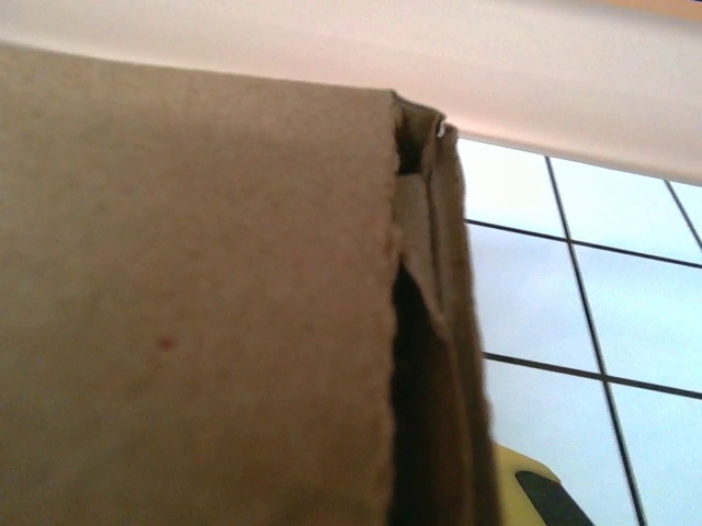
Tell me how far into the scene the spot at pixel (648,266) sits, measured from the camera. (in cm) 28.1 centimeters
I'm trying to tell which is farther from the camera, the spot at pixel (624,249) or the spot at pixel (337,55). the spot at pixel (337,55)
Say the depth of the spot at pixel (248,64). (in cm) 36.5 centimeters
Checking: how far is the spot at pixel (574,313) from my camera right now (cm)? 24.7 centimeters
How far do you reckon the spot at pixel (248,64) is from the spot at pixel (624,249) (cm)? 32.4 centimeters
Which one's further back, the spot at pixel (568,475) or the spot at pixel (682,33)? the spot at pixel (682,33)
Not the pixel distance, the real one: how far is the spot at pixel (337,55) from the spot at pixel (648,266) (cm)? 27.9 centimeters
